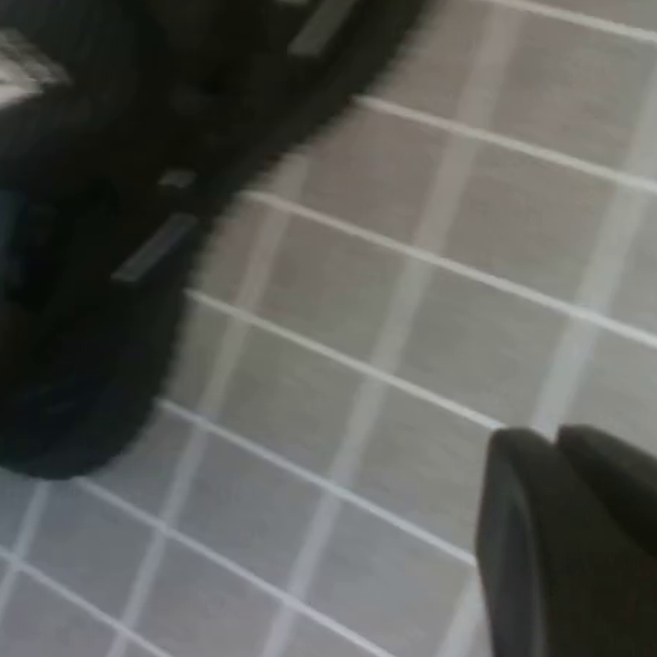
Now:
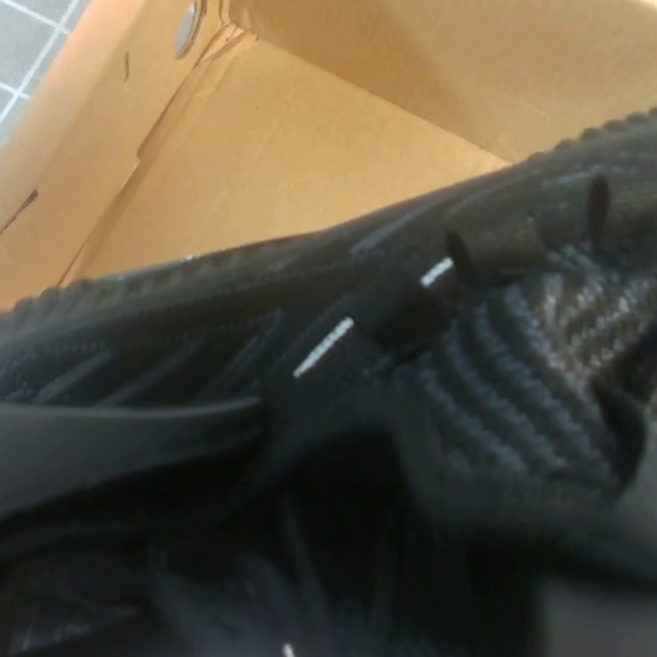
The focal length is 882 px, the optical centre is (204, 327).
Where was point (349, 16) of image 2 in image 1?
out of view
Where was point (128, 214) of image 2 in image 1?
out of view
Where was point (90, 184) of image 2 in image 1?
out of view
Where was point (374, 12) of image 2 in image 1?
out of view
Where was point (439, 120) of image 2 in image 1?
out of view
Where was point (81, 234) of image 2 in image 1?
out of view
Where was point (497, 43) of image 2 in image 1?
out of view
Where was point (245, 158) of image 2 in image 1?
out of view
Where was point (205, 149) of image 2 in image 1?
out of view
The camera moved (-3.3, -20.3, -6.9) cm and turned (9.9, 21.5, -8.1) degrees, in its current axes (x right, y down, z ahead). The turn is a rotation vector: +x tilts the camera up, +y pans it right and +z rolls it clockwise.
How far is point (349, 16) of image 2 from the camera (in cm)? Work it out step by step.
Same point in image 1: out of view, so can't triangulate
Depth by eye: about 35.6 cm
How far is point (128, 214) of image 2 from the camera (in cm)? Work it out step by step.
Same point in image 1: out of view, so can't triangulate
Depth by eye: about 38.7 cm
